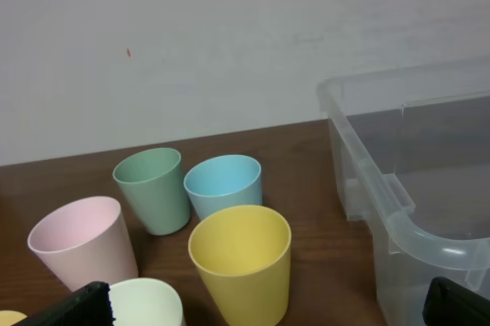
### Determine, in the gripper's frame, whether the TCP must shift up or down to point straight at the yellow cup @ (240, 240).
Go down.

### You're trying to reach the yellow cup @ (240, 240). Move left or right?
The yellow cup @ (240, 240)? left.

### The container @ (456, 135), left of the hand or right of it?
The answer is right.

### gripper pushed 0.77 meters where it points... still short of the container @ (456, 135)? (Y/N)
N

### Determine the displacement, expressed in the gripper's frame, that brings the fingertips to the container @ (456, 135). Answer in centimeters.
Shift 23.6 centimeters right, 5.2 centimeters down and 31.1 centimeters forward.

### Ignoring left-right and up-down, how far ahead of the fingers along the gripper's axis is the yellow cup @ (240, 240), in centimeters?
Estimated 16.2 centimeters.

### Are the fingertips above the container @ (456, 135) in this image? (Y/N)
N.

